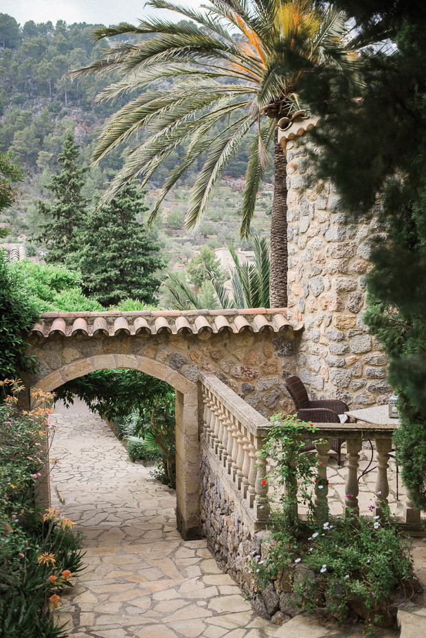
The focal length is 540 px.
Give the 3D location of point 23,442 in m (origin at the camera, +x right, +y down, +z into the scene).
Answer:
(-1.56, 1.02, 4.44)

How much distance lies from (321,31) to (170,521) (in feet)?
22.7

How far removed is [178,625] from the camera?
4203 millimetres

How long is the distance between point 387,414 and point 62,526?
9.93 feet

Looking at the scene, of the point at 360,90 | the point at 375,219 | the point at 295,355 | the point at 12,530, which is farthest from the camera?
the point at 295,355

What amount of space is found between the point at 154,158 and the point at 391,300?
654 centimetres

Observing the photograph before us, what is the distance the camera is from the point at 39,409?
16.7 feet

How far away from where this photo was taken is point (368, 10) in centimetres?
219

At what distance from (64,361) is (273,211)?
14.4ft

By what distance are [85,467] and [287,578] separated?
327 inches

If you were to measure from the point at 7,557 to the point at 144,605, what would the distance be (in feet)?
6.45

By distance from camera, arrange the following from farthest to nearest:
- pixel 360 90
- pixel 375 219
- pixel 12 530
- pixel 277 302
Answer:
pixel 277 302 > pixel 375 219 > pixel 12 530 > pixel 360 90

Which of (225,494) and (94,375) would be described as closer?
(225,494)

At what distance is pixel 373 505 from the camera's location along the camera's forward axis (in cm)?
388

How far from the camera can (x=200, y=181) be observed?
868 centimetres

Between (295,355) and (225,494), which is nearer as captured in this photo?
(225,494)

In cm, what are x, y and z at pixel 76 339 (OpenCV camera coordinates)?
(-159, 24, 626)

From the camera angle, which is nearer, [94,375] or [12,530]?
[12,530]

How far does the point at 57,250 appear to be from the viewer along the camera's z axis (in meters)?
19.0

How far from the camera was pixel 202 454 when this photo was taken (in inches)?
260

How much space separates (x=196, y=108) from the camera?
7.94 meters

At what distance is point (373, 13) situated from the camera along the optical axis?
2211 mm

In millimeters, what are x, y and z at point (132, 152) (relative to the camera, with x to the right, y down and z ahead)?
(-1253, -2608, 8422)
